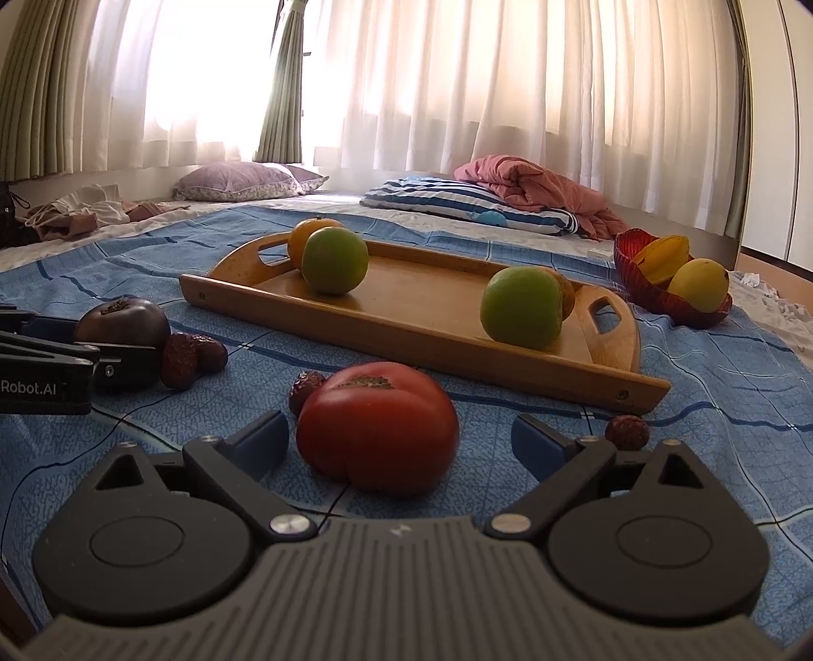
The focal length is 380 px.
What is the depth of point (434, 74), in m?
1.49
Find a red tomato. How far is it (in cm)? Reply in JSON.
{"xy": [376, 427], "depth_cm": 11.6}
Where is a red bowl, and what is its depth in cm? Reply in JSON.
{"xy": [655, 290], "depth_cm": 41.7}
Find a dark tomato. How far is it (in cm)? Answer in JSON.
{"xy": [121, 320], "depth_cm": 16.1}
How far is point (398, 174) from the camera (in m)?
1.70
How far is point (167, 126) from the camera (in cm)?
108.6
